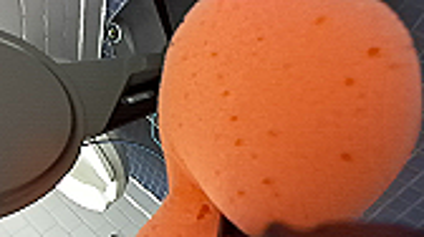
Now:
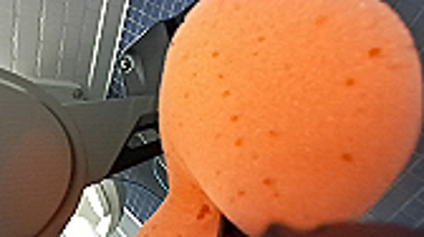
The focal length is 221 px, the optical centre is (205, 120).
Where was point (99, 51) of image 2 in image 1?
[86, 24]
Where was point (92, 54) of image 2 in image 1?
[78, 28]
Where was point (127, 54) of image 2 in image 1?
[114, 22]
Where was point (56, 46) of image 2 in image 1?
[40, 22]
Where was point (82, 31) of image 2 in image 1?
[64, 4]
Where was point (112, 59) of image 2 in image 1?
[100, 32]
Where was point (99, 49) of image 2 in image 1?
[85, 22]
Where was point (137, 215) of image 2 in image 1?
[142, 182]
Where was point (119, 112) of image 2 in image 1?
[110, 70]
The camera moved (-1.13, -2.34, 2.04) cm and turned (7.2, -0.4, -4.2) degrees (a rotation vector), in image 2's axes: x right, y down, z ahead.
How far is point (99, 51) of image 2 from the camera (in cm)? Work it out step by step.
Same point in image 1: (86, 24)
Lens distortion: small
Without the rotation = (86, 24) rotated by (-7.2, 0.4, 4.2) degrees = (99, 48)
Shift in y = 48 − 51 = -3 px, too small to triangulate
Depth by eye ≈ 112.3 cm
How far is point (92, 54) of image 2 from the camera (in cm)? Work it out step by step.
Same point in image 1: (78, 28)
Lens distortion: small
Without the rotation = (78, 28) rotated by (-7.2, 0.4, 4.2) degrees = (91, 51)
Shift in y = 51 − 54 = -3 px, too small to triangulate
Depth by eye ≈ 113.3 cm
